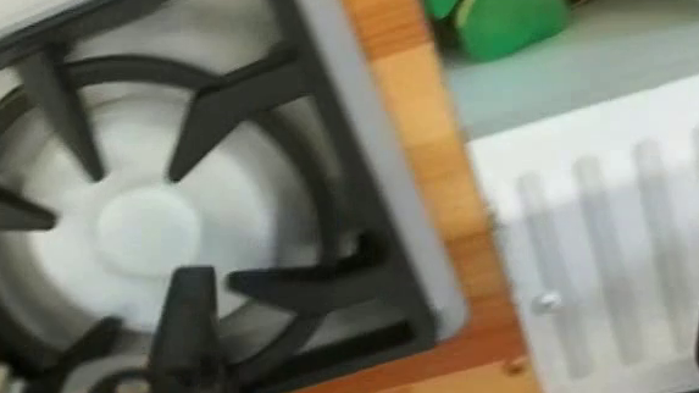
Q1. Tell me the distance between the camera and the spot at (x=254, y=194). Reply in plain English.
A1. The depth of the spot at (x=254, y=194) is 254 millimetres.

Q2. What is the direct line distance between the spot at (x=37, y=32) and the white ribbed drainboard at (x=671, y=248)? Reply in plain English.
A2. The direct distance between the spot at (x=37, y=32) and the white ribbed drainboard at (x=671, y=248) works out to 201 millimetres.

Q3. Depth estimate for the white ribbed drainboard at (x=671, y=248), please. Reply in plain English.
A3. The image puts the white ribbed drainboard at (x=671, y=248) at a depth of 288 millimetres.

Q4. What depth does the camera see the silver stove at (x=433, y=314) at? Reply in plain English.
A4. The camera sees the silver stove at (x=433, y=314) at a depth of 272 millimetres.

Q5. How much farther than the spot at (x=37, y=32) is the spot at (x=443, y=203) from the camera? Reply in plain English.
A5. In this image, the spot at (x=443, y=203) is behind the spot at (x=37, y=32) by roughly 44 millimetres.

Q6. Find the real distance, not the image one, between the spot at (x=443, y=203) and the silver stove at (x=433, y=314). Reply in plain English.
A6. The distance of the spot at (x=443, y=203) from the silver stove at (x=433, y=314) is about 35 millimetres.

